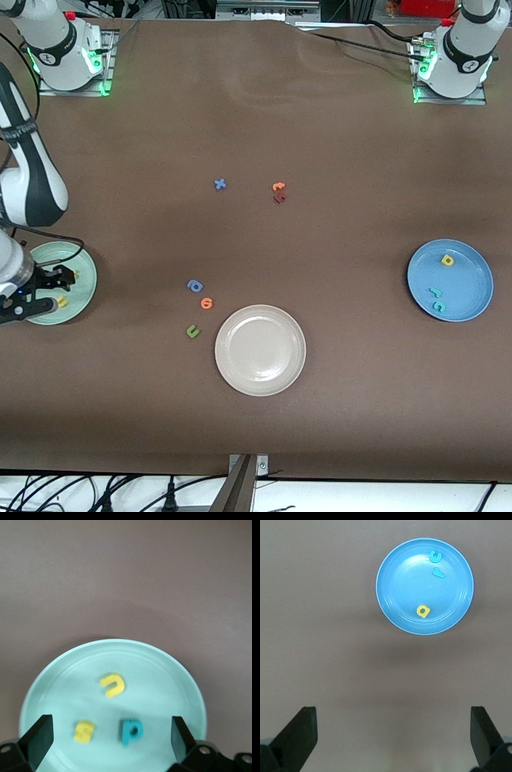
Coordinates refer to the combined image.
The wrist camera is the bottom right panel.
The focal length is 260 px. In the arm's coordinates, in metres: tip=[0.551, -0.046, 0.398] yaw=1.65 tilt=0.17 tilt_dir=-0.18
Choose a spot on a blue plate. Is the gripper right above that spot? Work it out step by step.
Blue plate: pixel (396, 583)
Where the gripper would land: (414, 596)
Error right in the image ≈ -0.037 m
Error up in the image ≈ 0.027 m
Image right, in the arm's axes = (cos(yaw), sin(yaw)) = (cos(1.65), sin(1.65)) = (-0.079, 0.997)
Image up, in the arm's axes = (-sin(yaw), cos(yaw)) = (-0.997, -0.079)
Move = error right · image right + error up · image up = -0.037 · (-0.079, 0.997) + 0.027 · (-0.997, -0.079) = (-0.024, -0.039) m
Target = tip + move = (0.551, -0.046) + (-0.024, -0.039) = (0.527, -0.085) m
Distance to move = √((-0.024)² + (-0.039)²) = 0.046 m
Lined up (within 0.02 m)? 0.046 ≥ 0.02, so no
